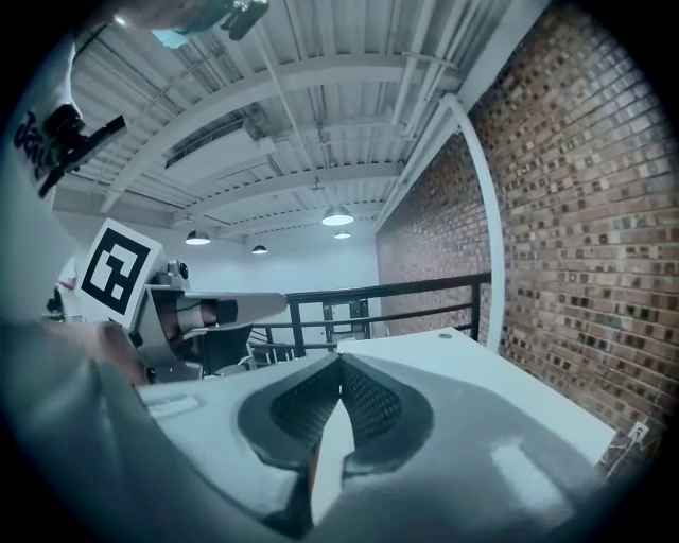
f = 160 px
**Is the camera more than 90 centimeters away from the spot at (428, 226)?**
yes

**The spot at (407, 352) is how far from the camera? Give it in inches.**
23.1

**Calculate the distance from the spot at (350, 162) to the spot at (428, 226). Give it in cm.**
179.5

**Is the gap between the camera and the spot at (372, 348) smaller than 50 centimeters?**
no

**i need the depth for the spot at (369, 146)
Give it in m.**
2.160

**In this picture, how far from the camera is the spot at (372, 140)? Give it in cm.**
201.0

